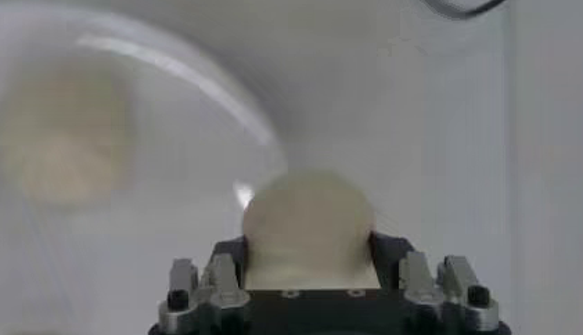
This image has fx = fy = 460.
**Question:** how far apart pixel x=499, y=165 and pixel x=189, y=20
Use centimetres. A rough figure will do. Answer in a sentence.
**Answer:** From pixel x=499, y=165 to pixel x=189, y=20 it is 31 centimetres.

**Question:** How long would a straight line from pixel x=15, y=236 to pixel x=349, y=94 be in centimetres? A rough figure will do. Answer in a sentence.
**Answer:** Going straight from pixel x=15, y=236 to pixel x=349, y=94 covers 26 centimetres.

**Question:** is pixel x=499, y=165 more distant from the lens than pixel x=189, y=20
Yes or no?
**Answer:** Yes

